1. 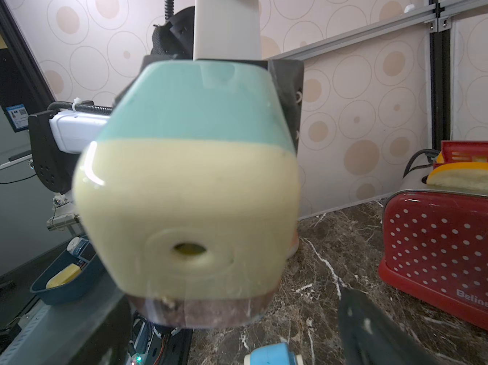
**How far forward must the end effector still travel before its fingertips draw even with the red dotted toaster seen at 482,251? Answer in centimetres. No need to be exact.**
Roughly 18 cm ahead of the tips.

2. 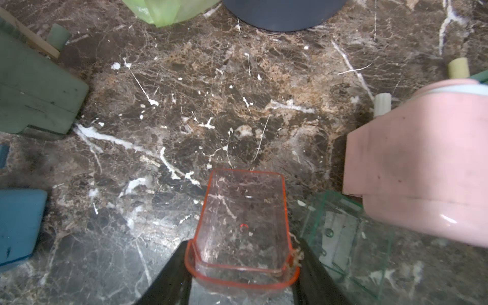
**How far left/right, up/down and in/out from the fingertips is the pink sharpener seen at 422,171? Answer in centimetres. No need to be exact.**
8 cm to the right, 5 cm up and 0 cm forward to reach the pink sharpener seen at 422,171.

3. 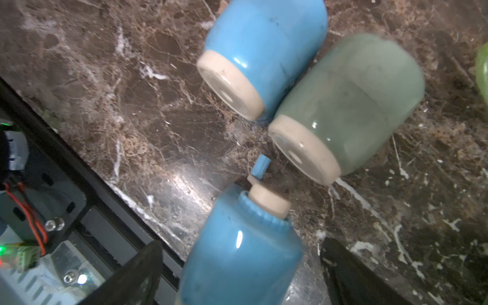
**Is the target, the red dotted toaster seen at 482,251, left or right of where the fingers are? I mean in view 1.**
I'm going with right.

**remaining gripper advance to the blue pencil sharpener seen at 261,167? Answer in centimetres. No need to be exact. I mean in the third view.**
6 cm or so.

